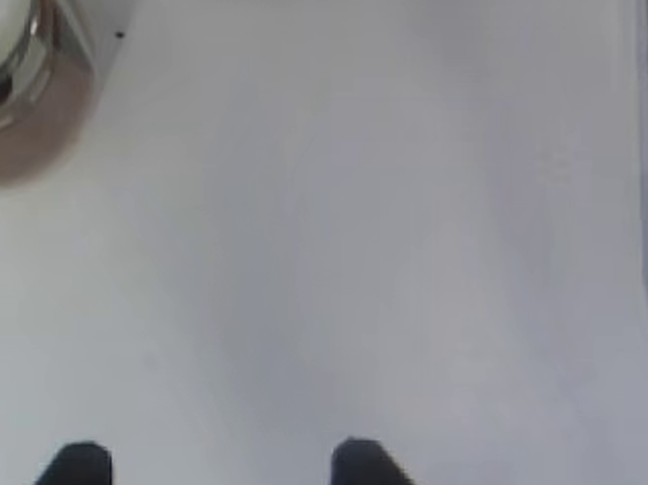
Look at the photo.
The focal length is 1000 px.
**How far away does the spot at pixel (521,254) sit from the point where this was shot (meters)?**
Somewhere near 0.337 m.

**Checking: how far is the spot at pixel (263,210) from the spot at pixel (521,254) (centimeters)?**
Just about 8.7 cm.

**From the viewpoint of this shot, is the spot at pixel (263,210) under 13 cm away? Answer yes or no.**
No

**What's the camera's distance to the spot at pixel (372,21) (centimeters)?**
Maybe 32.2 cm.

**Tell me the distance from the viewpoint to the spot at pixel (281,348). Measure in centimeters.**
I'd estimate 31.8 cm.

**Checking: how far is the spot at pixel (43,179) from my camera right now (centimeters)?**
About 29.7 cm from the camera.

